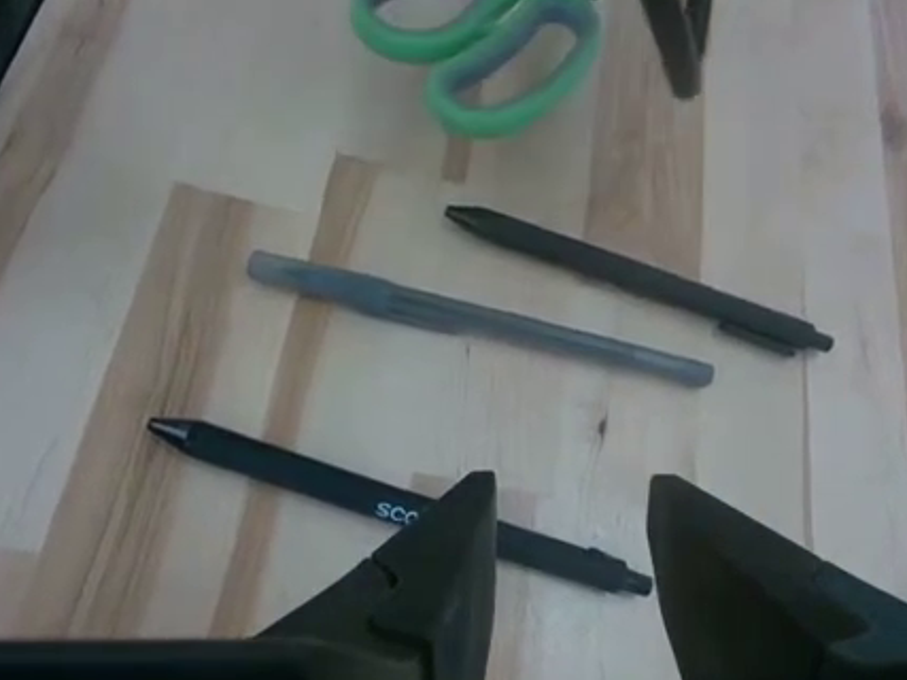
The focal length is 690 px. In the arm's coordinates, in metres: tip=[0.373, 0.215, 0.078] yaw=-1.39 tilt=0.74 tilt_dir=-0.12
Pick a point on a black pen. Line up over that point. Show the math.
Black pen: at (394, 506)
Where the gripper would land: (460, 551)
Error right in the image ≈ -0.020 m
Error up in the image ≈ 0.011 m
Image right, in the arm's axes = (cos(yaw), sin(yaw)) = (cos(-1.39), sin(-1.39)) = (0.180, -0.984)
Image up, in the arm's axes = (-sin(yaw), cos(yaw)) = (0.984, 0.180)
Move = error right × image right + error up × image up = -0.020 × (0.180, -0.984) + 0.011 × (0.984, 0.180) = (0.007, 0.022) m
Target = tip + move = (0.373, 0.215) + (0.007, 0.022) = (0.380, 0.237) m
Distance to move = √(0.007² + 0.022²) = 0.023 m
Lined up to begin with (within 0.02 m)? 0.023 ≥ 0.02, so no
